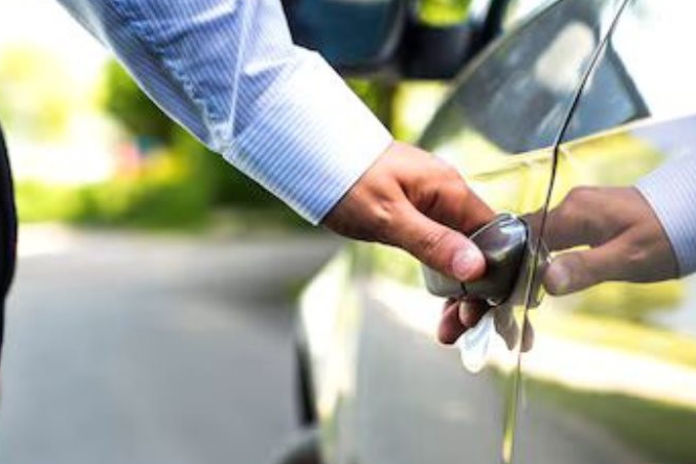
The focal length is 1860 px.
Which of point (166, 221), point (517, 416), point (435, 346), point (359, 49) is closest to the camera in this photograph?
point (517, 416)

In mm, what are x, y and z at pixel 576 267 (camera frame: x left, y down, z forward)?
(-200, 31, 1634)

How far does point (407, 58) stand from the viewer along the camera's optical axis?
8.73ft

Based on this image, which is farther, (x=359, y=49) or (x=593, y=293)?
(x=359, y=49)

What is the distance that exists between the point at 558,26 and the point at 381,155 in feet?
1.17

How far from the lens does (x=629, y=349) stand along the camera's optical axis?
1555mm

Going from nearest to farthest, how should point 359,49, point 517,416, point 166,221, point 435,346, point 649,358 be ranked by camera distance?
point 649,358 → point 517,416 → point 435,346 → point 359,49 → point 166,221

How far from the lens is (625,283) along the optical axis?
5.12ft

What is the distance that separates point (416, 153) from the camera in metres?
1.71

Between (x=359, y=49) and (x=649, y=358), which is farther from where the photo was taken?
(x=359, y=49)

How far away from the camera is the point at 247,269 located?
18278mm

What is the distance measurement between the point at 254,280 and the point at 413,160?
588 inches

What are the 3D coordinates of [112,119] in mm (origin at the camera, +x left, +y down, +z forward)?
(5010, -2383, 39582)

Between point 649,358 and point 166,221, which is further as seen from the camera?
point 166,221

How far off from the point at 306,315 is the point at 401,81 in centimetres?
127

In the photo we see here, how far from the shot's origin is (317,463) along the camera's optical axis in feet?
11.1

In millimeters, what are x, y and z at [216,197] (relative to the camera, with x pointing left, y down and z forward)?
(2061, -540, 29108)

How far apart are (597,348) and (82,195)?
32.8 m

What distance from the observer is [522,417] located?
5.80ft

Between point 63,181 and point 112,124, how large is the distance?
2.57 m

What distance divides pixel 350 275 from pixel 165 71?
1.52 metres

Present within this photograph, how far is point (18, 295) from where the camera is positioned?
1515 cm

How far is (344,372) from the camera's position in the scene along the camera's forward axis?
3002 millimetres
